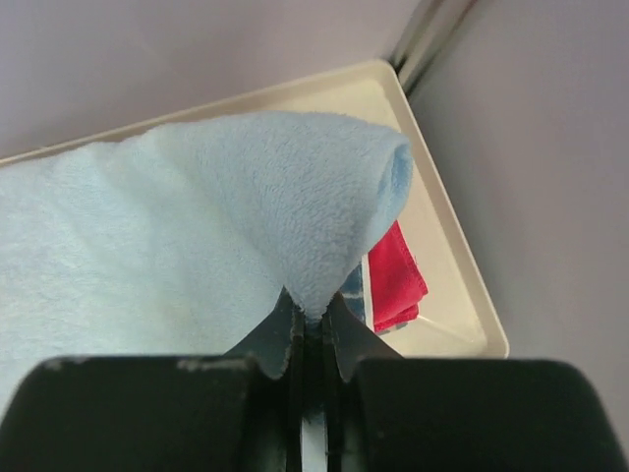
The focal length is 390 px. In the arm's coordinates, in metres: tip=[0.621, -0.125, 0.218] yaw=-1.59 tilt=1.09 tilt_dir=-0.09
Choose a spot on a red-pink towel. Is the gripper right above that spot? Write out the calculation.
Red-pink towel: pixel (398, 284)
Going straight down, the gripper lands at: (313, 290)
Gap right in the picture ≈ 0.081 m
Gap up in the picture ≈ 0.017 m
Picture right, in the arm's axes = (cos(yaw), sin(yaw)) = (cos(-1.59), sin(-1.59)) = (-0.019, -1.000)
Picture up, in the arm's axes = (-sin(yaw), cos(yaw)) = (1.000, -0.019)
Move = gap right * picture right + gap up * picture up = 0.081 * (-0.019, -1.000) + 0.017 * (1.000, -0.019) = (0.015, -0.081) m
Target = tip + move = (0.621, -0.125) + (0.015, -0.081) = (0.636, -0.206) m
Length of the move = sqrt(0.015^2 + (-0.081)^2) = 0.082 m
Lined up (within 0.02 m)? 0.082 >= 0.02, so no
